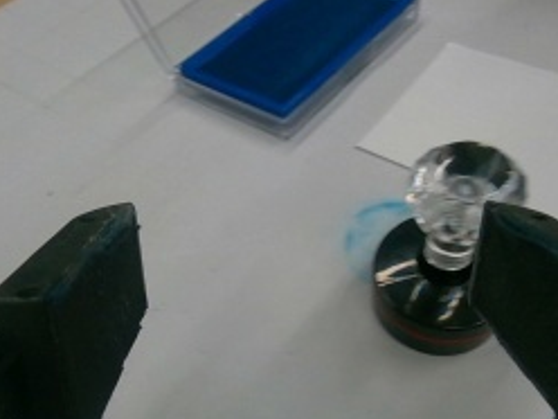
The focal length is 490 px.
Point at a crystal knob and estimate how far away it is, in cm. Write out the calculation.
Pixel: (466, 174)
Edge pixels: (425, 233), (497, 149)
Size in pixels = sqrt((497 - 425)^2 + (233 - 149)^2) = 111 px
Real size: about 3.2 cm
Depth = focal length * real size / size in pixels = 490 * 3.2 / 111 = 14.1 cm
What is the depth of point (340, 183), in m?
0.241
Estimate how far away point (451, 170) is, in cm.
14.3
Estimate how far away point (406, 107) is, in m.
0.267
